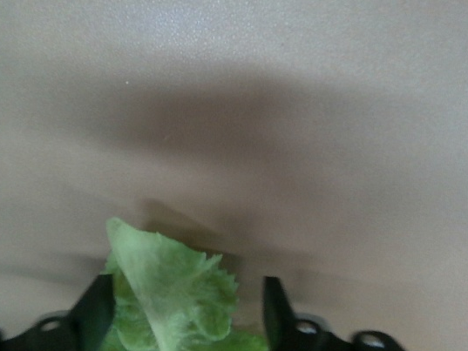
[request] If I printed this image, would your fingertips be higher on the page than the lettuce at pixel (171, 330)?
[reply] Yes.
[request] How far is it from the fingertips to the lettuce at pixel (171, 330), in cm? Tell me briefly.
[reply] Measured at the fingertips, my distance to the lettuce at pixel (171, 330) is 2.1 centimetres.
